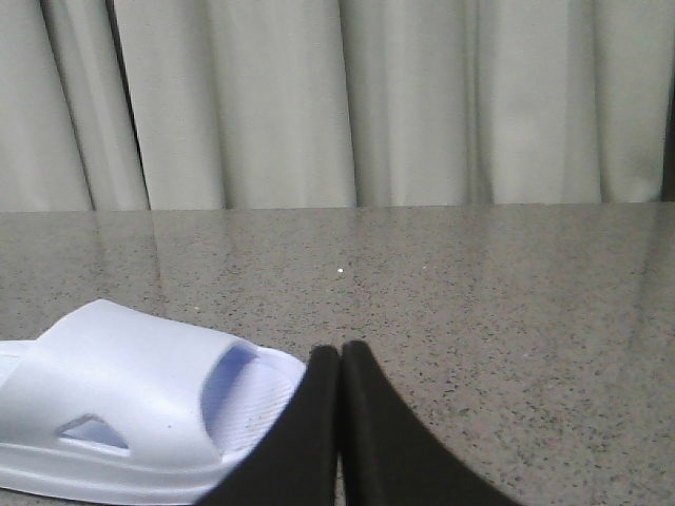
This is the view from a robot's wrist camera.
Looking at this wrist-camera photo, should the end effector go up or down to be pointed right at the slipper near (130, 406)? down
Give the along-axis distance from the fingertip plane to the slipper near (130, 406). 3.2 inches
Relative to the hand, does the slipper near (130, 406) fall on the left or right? left
